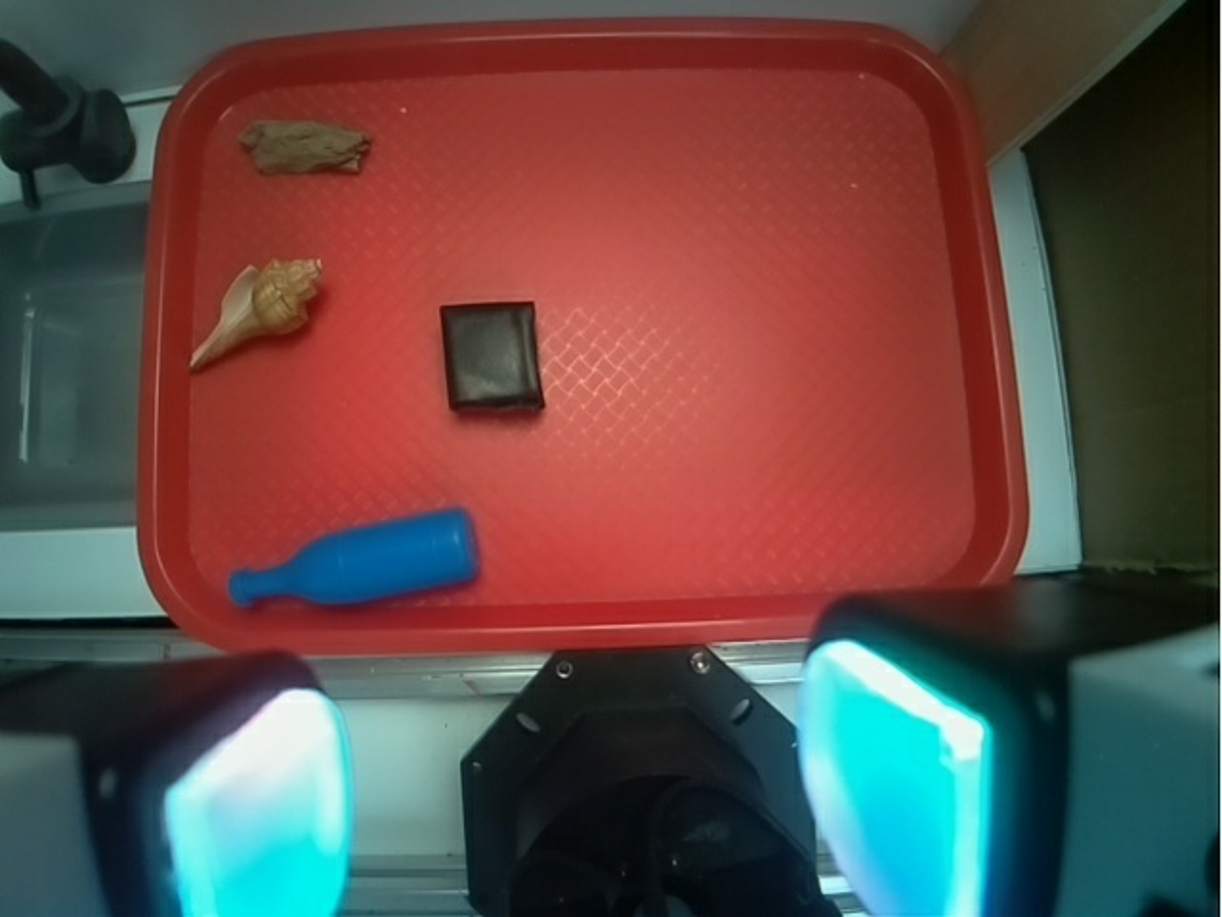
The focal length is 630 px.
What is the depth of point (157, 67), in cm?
30.8
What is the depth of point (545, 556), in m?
0.293
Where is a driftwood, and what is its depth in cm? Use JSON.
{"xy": [304, 146], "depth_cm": 29.9}
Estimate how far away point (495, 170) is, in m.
0.310
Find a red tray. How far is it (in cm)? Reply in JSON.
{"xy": [764, 228], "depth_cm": 30.9}
